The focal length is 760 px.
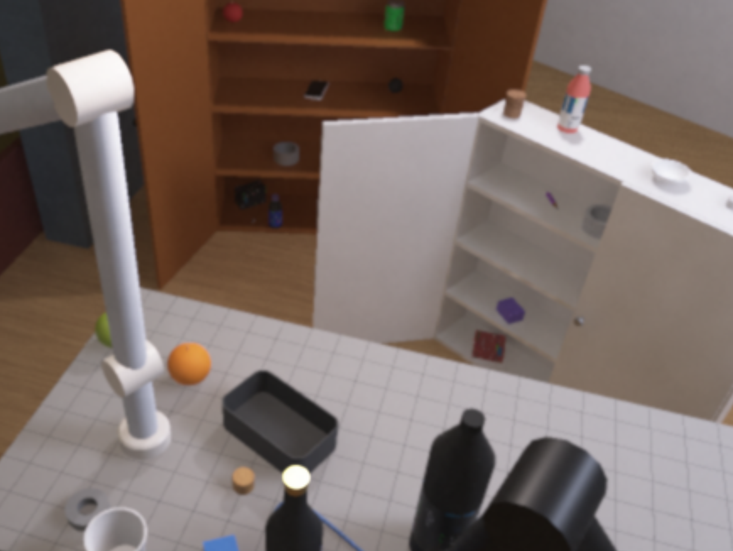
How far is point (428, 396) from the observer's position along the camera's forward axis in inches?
55.69

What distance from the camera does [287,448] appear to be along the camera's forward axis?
1288mm

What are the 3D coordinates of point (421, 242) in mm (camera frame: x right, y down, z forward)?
(171, -103, 2439)

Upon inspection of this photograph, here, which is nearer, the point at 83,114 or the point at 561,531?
the point at 561,531

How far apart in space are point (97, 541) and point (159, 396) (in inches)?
12.95

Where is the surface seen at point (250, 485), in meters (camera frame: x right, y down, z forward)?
(-0.187, 0.340, 1.204)

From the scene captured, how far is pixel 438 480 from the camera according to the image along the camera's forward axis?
101.7cm

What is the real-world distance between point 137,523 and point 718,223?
1473mm

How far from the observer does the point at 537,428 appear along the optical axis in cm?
138.0

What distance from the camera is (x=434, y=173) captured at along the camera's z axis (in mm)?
2279

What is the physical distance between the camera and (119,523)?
1092 mm

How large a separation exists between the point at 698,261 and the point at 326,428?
109.8 centimetres

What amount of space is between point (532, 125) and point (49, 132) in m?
1.656

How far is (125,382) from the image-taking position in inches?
44.02

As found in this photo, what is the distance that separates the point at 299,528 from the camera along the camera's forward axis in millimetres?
928

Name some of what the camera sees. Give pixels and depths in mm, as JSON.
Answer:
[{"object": "cup", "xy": [117, 543], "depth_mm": 1110}]
